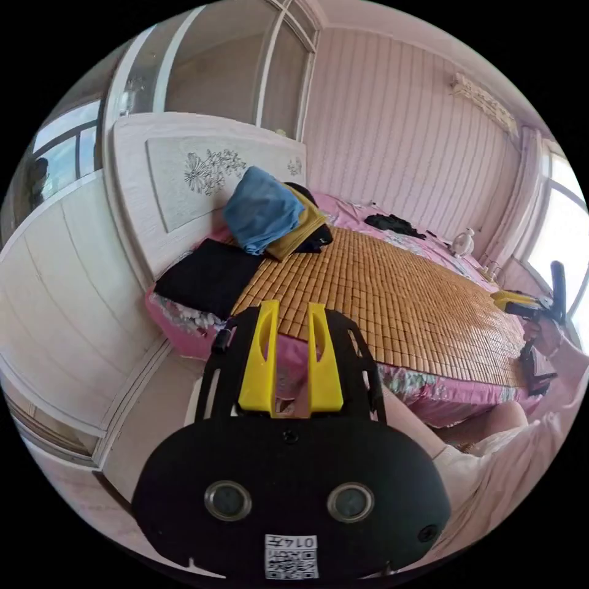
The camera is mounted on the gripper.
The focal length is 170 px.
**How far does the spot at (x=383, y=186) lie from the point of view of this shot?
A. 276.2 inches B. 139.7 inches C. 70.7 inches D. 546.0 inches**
C

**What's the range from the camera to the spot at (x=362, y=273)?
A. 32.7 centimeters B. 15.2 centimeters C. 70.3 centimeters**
C

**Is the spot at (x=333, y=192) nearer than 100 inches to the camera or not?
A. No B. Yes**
B

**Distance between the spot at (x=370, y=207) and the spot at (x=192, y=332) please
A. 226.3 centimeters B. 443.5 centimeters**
A

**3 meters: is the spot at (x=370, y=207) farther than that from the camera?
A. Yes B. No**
B

